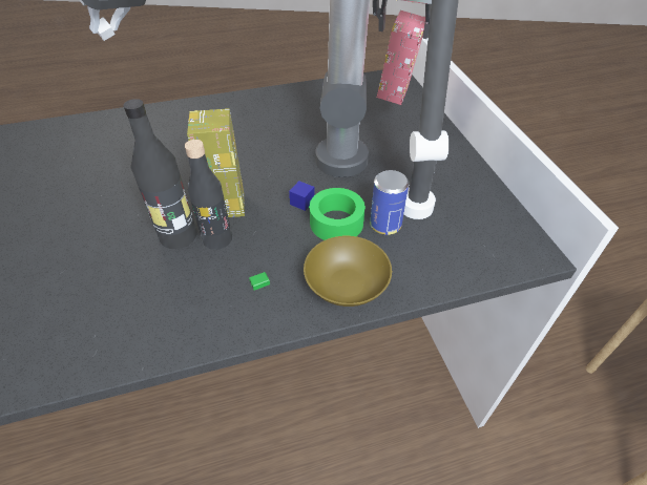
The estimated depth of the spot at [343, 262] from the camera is 35 inches.
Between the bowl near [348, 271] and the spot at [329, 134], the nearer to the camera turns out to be the bowl near [348, 271].
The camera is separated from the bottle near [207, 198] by 32 inches.
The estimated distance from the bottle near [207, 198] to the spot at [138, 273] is 8 inches.
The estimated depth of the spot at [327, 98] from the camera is 37 inches.
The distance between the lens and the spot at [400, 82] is 43 inches.
